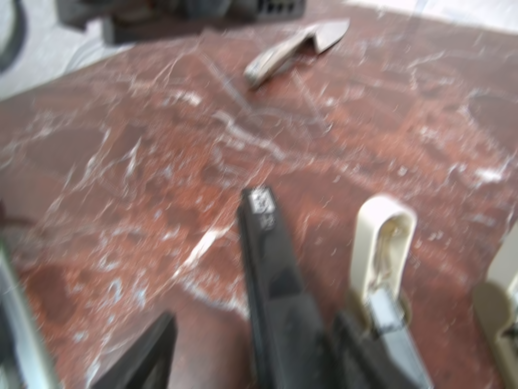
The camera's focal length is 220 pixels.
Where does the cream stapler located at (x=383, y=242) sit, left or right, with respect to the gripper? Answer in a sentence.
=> Relative to the gripper, the cream stapler located at (x=383, y=242) is on the right.
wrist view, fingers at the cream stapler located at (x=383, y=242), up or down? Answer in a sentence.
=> For the fingers to point right at the cream stapler located at (x=383, y=242), the wrist-cam view says move up.
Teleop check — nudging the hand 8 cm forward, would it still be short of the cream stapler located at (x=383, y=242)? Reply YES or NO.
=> NO
